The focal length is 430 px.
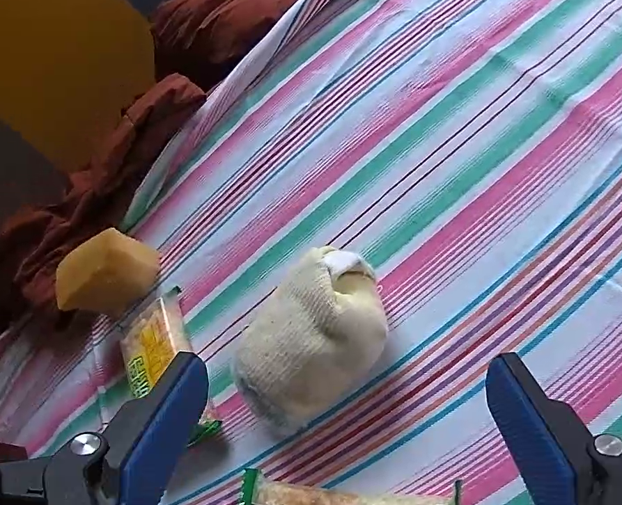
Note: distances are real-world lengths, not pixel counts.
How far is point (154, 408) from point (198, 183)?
0.806 feet

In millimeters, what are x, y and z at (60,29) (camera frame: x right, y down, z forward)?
(-533, -452, 696)

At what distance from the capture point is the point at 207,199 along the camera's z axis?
299mm

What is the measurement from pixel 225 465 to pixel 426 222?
16.3cm

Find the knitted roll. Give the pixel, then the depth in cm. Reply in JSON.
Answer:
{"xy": [314, 337], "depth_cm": 15.8}

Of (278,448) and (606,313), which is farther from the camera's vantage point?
(278,448)

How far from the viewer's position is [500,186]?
7.14 inches

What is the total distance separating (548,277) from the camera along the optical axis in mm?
155

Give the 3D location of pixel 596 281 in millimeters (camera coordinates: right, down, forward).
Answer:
(112, 13, 142)

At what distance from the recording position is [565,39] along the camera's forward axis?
18.6 centimetres

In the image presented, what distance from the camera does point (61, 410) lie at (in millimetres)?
322

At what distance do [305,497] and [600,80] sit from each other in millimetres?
239

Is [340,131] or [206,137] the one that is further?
[206,137]

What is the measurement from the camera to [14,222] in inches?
14.20

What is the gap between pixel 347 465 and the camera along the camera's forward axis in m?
0.17

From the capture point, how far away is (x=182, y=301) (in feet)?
0.90

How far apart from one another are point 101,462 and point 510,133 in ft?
0.68

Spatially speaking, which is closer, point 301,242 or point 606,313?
point 606,313
